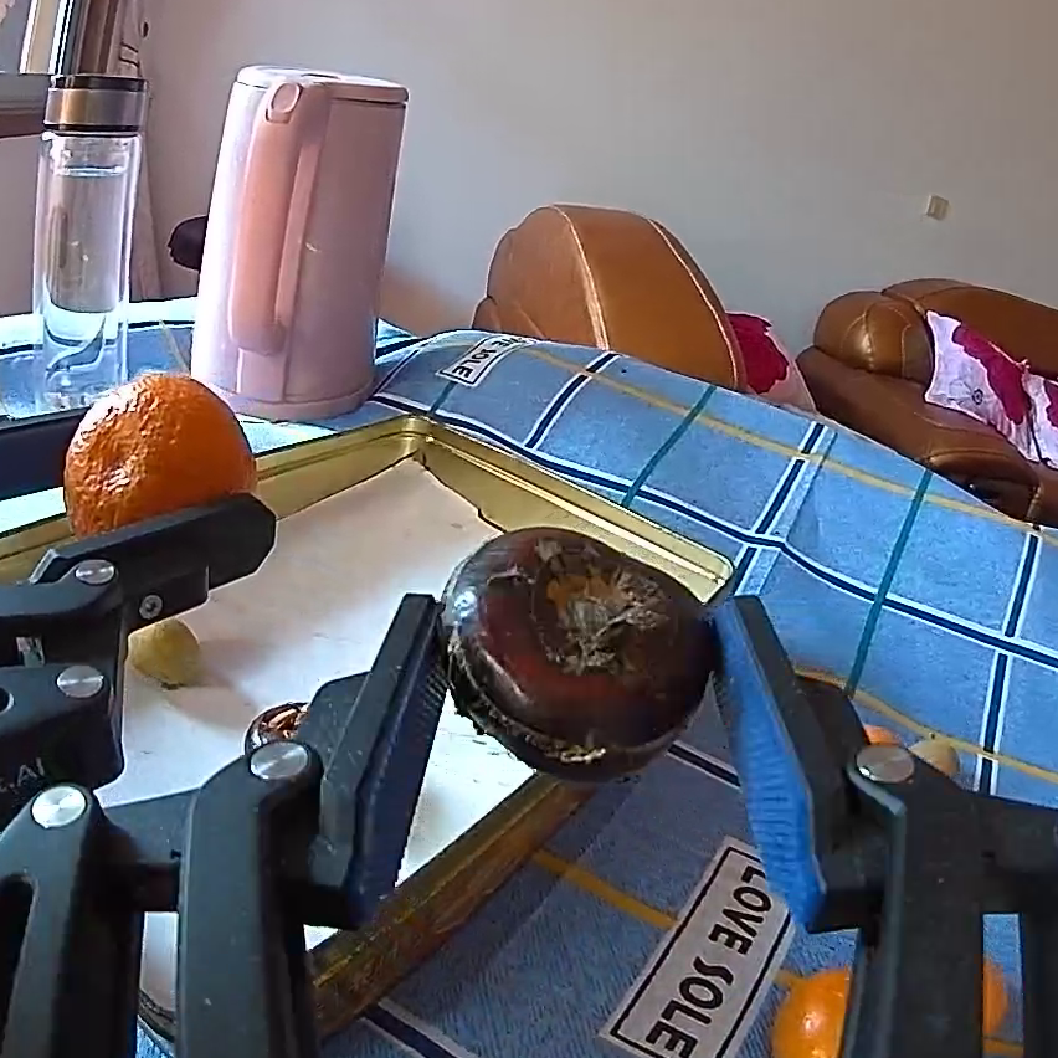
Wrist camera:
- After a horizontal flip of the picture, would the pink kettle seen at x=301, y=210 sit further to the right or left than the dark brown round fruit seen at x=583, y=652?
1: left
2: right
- 2
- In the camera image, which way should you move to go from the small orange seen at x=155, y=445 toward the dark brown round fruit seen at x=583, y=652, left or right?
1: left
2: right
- 2
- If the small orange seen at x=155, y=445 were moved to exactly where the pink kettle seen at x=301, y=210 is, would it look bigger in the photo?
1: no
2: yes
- 1
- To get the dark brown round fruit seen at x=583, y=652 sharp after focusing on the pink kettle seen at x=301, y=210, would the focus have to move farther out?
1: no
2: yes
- 1
